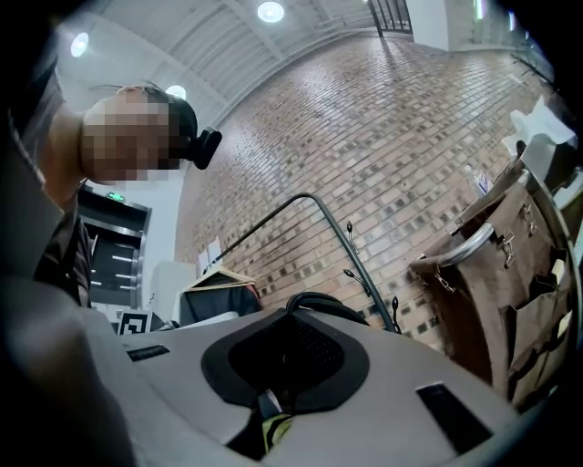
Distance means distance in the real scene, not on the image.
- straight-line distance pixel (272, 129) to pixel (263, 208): 38.7 inches
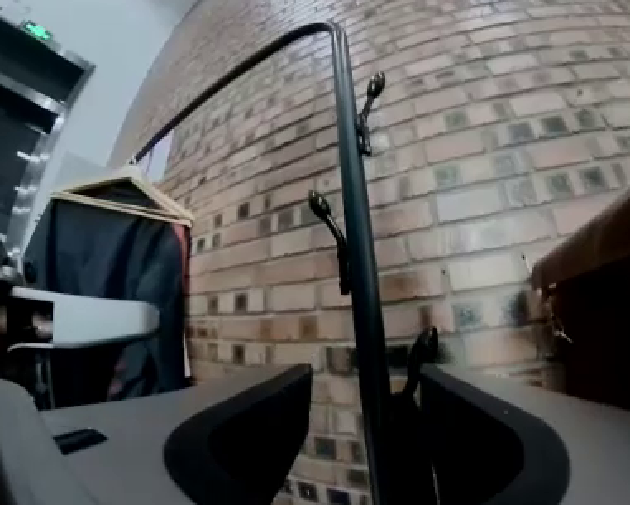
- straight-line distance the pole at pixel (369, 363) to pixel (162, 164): 50.3 inches
